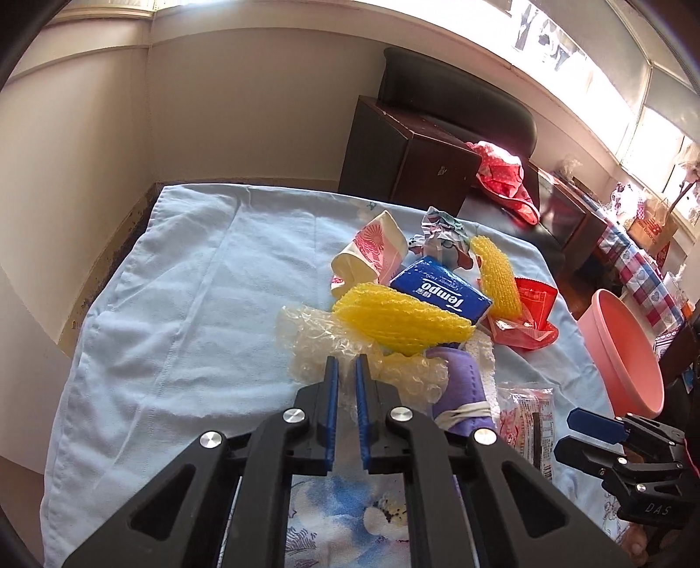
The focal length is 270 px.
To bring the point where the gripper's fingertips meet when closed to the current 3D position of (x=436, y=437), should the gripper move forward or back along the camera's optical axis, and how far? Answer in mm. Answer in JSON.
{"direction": "back", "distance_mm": 62}

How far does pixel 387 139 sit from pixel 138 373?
2.199 feet

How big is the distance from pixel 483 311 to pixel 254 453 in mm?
189

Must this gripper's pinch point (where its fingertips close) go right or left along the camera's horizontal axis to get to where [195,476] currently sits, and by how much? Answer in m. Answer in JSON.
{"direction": "left", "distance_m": 0.039}

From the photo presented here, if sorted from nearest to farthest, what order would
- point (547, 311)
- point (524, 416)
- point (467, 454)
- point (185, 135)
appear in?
point (467, 454), point (524, 416), point (547, 311), point (185, 135)

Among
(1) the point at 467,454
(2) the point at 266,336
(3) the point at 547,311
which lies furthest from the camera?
(3) the point at 547,311

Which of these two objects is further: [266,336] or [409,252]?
[409,252]

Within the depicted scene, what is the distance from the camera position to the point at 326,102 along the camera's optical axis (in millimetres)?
920

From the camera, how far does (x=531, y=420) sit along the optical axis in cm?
13.1

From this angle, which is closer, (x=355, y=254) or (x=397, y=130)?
(x=355, y=254)

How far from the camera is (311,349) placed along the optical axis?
5.42 inches

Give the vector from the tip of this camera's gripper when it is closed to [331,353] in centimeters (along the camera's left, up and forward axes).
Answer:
(0.7, 0.7, 0.2)

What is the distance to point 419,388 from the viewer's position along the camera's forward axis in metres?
0.13

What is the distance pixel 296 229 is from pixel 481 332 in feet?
0.66

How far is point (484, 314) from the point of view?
19.5 cm

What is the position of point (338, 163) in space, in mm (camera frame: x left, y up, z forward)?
(41, 642, 1187)

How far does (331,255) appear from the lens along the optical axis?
0.819ft

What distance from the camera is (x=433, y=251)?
0.23 m

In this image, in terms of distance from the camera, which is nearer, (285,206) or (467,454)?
(467,454)

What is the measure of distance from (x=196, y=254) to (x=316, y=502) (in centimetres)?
21.8

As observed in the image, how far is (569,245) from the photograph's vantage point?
0.72 metres

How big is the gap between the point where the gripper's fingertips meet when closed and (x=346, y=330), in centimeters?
2.0

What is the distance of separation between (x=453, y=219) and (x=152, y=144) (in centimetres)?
133.0

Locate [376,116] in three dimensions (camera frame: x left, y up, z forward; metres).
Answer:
(-0.088, 0.536, 0.671)

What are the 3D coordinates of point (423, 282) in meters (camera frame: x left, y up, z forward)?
(-0.060, 0.012, 0.209)

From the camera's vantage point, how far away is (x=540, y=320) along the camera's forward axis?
226 millimetres

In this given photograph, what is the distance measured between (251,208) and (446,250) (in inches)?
8.09
